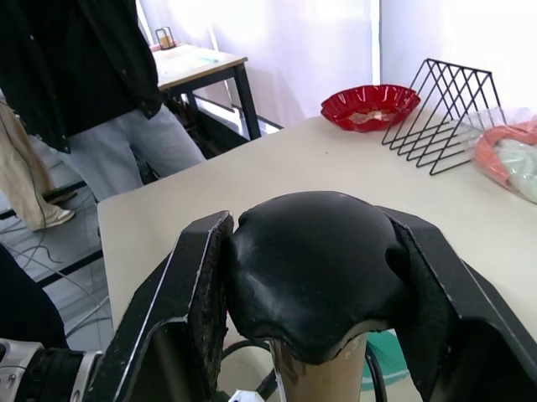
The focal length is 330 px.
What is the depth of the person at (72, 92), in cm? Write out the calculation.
Physical size ~ 39.9 cm
Edges: (20, 116), (153, 57)
Size in pixels = sqrt((153 - 20)**2 + (116 - 57)**2) = 145 px
Distance = focal length * physical size / size in pixels = 330 * 39.9 / 145 = 90.8 cm
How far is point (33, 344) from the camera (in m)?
0.296
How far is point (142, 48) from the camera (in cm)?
93.2
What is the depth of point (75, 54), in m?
0.858
